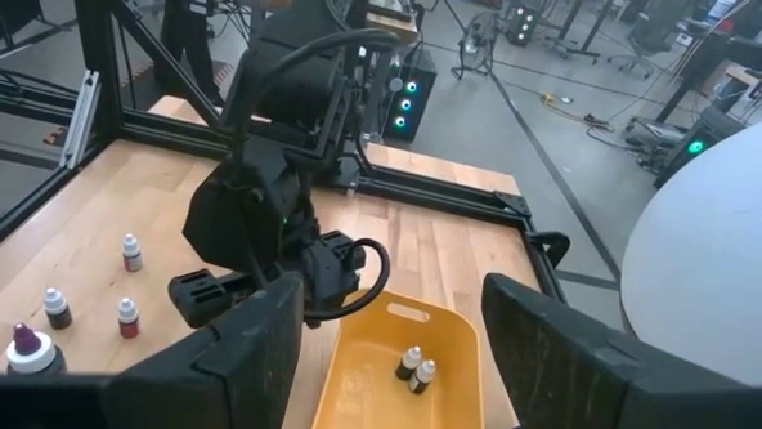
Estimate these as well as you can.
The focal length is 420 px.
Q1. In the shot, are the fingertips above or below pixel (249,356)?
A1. Above

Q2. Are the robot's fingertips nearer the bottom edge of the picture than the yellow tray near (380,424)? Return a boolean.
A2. False

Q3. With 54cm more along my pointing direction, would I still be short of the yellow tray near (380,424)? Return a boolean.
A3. False

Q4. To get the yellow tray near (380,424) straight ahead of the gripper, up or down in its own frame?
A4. Down

